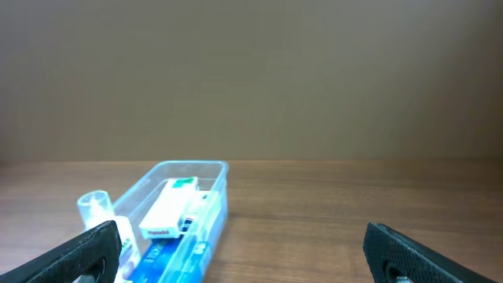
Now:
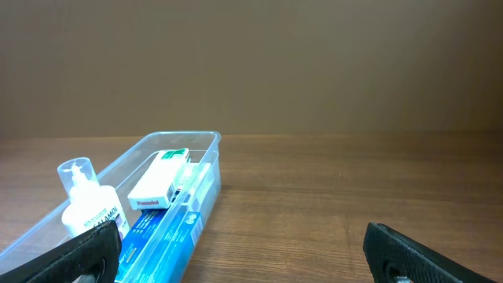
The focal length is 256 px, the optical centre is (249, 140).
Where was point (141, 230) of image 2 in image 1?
[151, 260]
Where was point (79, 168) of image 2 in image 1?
[98, 202]
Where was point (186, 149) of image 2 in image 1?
[195, 178]
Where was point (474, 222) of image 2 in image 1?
[480, 255]
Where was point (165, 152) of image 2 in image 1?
[175, 180]
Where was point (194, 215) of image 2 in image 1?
[203, 245]
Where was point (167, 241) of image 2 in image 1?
[178, 272]
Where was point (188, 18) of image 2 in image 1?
[198, 51]
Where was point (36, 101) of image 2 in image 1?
[50, 127]
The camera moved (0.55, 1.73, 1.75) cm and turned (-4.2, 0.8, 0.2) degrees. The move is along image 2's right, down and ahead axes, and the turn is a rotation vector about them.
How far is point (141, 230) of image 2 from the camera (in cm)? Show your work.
Match in image 1: (151, 260)
Lens distortion: small
Corrected for the turn = (151, 260) rotated by (4.2, -0.8, -0.2) degrees = (150, 239)
Parallax in x = 150 - 141 = 9 px, too small to triangulate
Estimated depth ≈ 31.1 cm
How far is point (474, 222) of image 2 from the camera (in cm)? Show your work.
Match in image 1: (480, 255)
Lens distortion: small
Corrected for the turn = (480, 255) rotated by (4.2, -0.8, -0.2) degrees = (467, 231)
Parallax in y = 231 - 222 = 9 px, too small to triangulate
Estimated depth ≈ 32.9 cm
